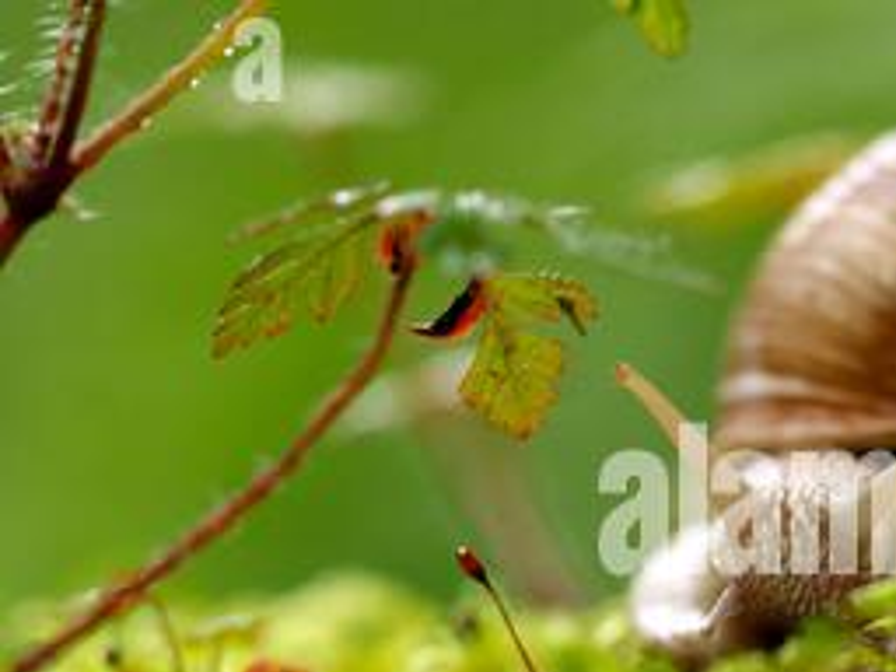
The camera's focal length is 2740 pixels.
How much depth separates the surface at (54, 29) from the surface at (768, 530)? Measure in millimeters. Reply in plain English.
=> The distance from the camera to the surface at (768, 530) exceeds that to the surface at (54, 29) by 47 millimeters.
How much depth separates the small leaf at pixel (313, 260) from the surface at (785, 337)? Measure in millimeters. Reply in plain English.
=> The distance from the camera to the surface at (785, 337) exceeds that to the small leaf at pixel (313, 260) by 80 millimeters.
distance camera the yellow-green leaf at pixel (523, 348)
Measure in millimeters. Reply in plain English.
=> The yellow-green leaf at pixel (523, 348) is at a depth of 208 millimeters.
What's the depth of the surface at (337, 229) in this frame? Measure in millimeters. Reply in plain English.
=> The surface at (337, 229) is at a depth of 203 millimeters.
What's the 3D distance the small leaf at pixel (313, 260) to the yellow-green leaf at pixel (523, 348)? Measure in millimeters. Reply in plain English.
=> The distance of the small leaf at pixel (313, 260) from the yellow-green leaf at pixel (523, 348) is about 17 millimeters.
